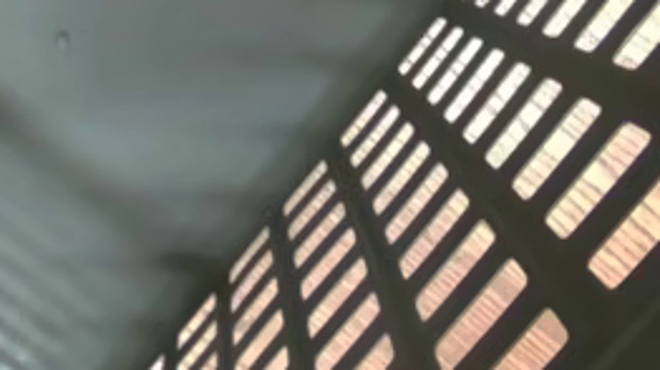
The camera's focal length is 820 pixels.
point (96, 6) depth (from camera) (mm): 334
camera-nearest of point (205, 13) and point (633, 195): point (633, 195)
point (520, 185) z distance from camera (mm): 192
